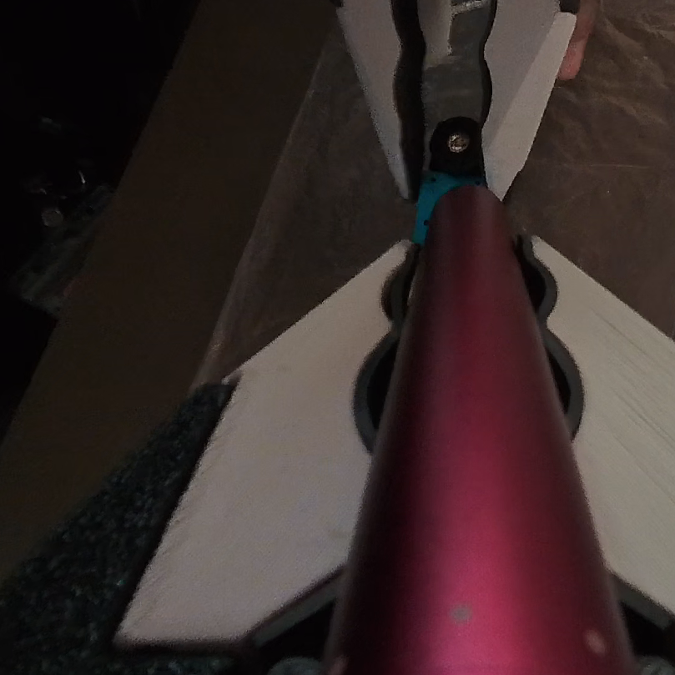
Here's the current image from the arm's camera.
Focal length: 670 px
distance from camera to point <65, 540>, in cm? I'd say 8.1 centimetres.
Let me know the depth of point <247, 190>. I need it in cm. Estimated at 29.4 centimetres.
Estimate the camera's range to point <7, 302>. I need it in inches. 15.0 inches, roughly.
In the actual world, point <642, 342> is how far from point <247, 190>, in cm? roughly 22.4 centimetres
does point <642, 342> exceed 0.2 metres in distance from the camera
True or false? false
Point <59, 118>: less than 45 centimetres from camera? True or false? true
